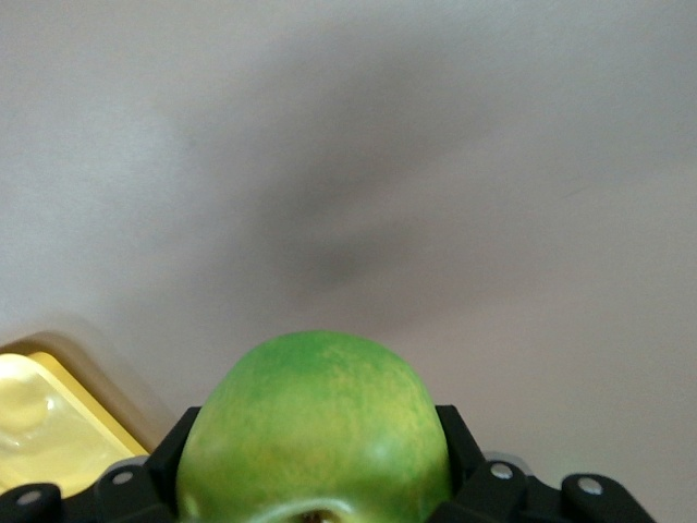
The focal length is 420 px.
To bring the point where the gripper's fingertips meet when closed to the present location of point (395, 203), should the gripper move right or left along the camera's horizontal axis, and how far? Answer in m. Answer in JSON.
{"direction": "right", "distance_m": 0.045}

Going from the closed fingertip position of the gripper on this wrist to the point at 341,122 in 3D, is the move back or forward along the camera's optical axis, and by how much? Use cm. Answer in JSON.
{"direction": "forward", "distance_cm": 13.6}

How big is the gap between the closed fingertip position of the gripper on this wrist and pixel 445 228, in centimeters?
20.7

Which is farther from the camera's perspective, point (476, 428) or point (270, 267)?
point (476, 428)

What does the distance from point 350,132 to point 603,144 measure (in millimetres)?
174

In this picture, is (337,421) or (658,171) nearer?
(337,421)

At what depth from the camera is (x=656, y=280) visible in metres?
0.33

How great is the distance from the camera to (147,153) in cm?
33.0

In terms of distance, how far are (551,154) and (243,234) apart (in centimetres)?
24.6

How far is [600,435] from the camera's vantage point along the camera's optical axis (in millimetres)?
425

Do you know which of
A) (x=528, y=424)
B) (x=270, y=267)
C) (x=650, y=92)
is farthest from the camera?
(x=528, y=424)

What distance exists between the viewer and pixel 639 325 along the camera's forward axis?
0.35 meters

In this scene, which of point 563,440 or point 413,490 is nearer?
point 413,490

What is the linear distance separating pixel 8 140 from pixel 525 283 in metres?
0.44

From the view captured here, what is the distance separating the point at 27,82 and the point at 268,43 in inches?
7.48

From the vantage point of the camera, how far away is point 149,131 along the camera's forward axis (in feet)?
1.05

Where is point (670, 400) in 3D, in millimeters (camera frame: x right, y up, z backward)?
(298, -128, -390)

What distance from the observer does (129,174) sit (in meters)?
0.34

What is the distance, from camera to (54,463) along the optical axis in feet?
1.72

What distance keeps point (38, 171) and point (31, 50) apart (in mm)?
96

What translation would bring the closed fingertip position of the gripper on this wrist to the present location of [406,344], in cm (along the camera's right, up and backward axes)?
(6.3, -1.7, -23.2)

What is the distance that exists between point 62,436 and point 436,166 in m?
0.54

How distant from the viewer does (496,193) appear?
312 mm

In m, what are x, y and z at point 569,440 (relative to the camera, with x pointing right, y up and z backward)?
(0.226, -0.184, -0.434)

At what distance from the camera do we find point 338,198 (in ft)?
1.08

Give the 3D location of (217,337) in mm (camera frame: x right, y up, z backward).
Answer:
(-134, -74, -421)

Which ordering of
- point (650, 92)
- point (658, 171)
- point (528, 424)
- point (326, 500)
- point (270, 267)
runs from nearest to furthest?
1. point (326, 500)
2. point (650, 92)
3. point (658, 171)
4. point (270, 267)
5. point (528, 424)
